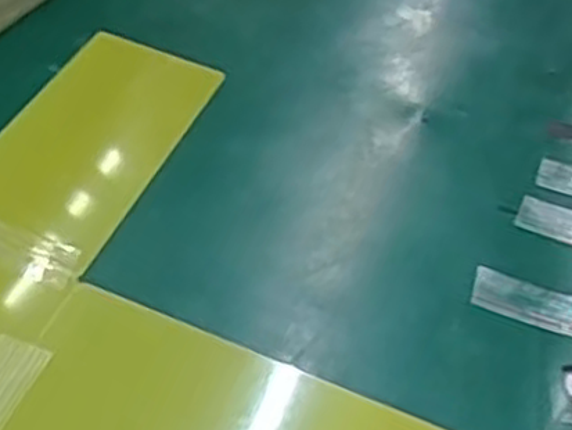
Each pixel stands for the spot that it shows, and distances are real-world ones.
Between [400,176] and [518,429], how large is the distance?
12.2 centimetres

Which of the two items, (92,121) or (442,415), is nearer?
(442,415)

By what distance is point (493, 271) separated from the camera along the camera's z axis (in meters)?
0.372

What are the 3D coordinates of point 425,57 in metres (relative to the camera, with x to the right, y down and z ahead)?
(0.069, -0.078, 0.472)

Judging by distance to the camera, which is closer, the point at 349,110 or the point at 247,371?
the point at 247,371

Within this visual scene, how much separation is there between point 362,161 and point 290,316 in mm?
94

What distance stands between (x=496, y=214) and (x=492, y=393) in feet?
0.302

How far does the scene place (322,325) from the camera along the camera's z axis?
0.340 metres

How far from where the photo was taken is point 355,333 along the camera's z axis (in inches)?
13.36

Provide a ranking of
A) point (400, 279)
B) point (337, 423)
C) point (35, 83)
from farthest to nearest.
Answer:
point (35, 83) > point (400, 279) > point (337, 423)

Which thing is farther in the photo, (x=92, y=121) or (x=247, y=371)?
(x=92, y=121)

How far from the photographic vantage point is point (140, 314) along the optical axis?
1.073 ft

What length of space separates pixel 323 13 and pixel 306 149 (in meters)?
0.113

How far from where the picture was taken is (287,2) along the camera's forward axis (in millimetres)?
487

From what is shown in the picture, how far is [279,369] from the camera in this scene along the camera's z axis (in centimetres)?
32.1

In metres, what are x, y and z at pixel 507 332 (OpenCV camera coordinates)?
(0.080, 0.042, 0.354)

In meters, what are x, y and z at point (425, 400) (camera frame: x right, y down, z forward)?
(0.046, 0.062, 0.325)

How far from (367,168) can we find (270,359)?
0.113 meters

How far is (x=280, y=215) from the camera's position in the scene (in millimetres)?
373

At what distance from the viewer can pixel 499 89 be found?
46.7 centimetres

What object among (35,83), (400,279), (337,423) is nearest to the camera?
(337,423)

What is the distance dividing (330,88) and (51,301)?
0.590 feet

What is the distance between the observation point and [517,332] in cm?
35.4
